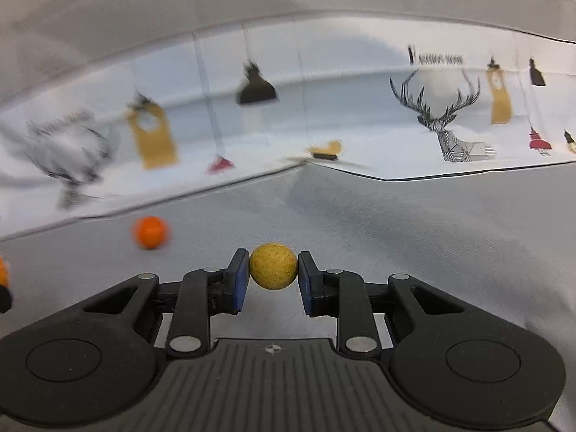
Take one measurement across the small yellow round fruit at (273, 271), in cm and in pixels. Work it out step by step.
Real span ≈ 2.2 cm
Edge pixels: (273, 242), (273, 290)
Span in the image = 290 − 242 = 48 px
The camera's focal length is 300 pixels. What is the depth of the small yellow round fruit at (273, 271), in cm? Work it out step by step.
Distance = focal length × real span / span in the image = 300 × 2.2 / 48 = 13.8 cm
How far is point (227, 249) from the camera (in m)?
0.305
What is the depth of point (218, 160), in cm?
42.7
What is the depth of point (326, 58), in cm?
40.2
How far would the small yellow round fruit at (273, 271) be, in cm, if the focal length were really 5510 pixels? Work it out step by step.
Distance = focal length × real span / span in the image = 5510 × 2.2 / 48 = 252.5 cm
